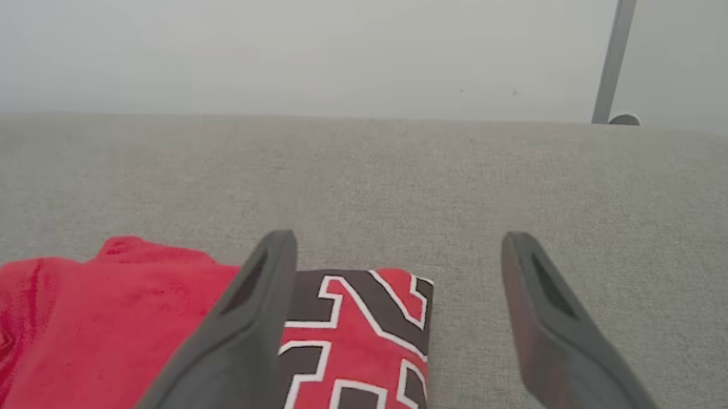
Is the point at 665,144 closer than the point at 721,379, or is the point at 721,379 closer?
the point at 721,379

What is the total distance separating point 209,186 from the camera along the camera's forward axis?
372 mm

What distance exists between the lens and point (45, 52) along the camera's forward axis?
670 millimetres

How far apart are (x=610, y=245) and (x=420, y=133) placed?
6.71 inches

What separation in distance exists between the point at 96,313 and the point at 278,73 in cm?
45.8

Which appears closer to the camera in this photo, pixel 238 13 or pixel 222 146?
pixel 222 146

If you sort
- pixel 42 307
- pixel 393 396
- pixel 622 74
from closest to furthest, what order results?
pixel 393 396 → pixel 42 307 → pixel 622 74

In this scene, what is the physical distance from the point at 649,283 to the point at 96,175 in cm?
37.8

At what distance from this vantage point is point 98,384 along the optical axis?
8.50 inches

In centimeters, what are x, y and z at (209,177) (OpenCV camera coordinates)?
(-11.1, -2.0, 38.0)

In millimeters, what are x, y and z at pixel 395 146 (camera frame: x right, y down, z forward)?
(24, -44, 397)

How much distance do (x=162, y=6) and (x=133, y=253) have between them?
43.3 cm

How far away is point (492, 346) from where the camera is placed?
0.256 meters

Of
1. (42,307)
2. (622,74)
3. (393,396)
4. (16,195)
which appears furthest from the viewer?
(622,74)

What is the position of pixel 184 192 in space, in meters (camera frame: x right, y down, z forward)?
(-0.124, -0.008, 0.368)

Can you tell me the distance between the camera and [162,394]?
0.069 metres

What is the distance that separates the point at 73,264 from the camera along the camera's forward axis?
10.48 inches

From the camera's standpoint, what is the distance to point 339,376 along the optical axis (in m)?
0.186

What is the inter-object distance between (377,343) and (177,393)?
0.433 ft

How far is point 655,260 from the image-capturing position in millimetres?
290

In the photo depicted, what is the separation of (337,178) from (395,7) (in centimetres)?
29.8

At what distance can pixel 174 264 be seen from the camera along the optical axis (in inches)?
10.48
